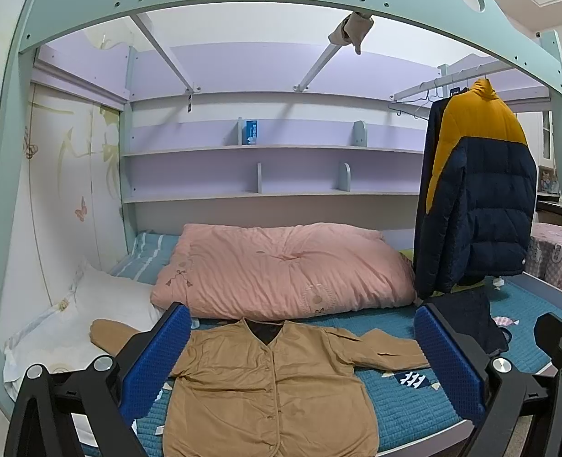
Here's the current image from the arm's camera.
Find the distance between the pink quilt near (280, 270) and the camera. Measure in millimetres. Just the number.
=> 977
Tell me whether the white pillow near (107, 307) is closer to the camera than the teal bed mattress near (408, 407). Reply YES or NO.
=> NO
Work out how far the tan button-front jacket near (266, 394) is from the camera's viewpoint. Measure in millimetres. Just the number.
=> 584
How far from the camera would you say the spot at pixel (382, 249) is (millimetres)? Just the number.
=> 1073
